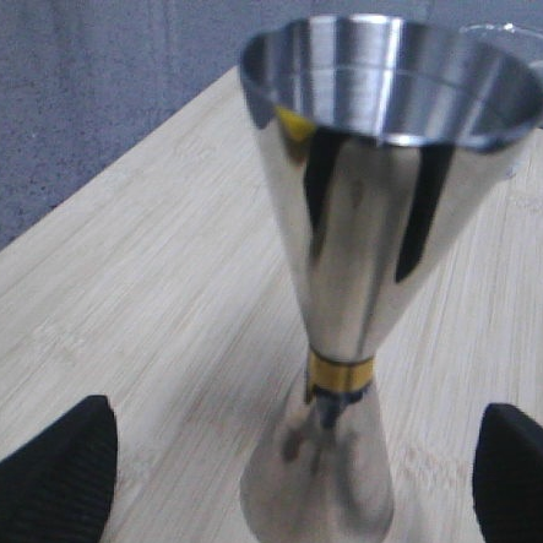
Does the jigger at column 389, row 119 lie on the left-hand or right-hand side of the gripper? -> Hmm, right.
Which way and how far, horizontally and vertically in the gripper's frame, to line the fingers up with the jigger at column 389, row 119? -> Go 1.7 centimetres right and 5.8 centimetres up.
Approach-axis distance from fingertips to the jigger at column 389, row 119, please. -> About 1.7 centimetres along the axis.
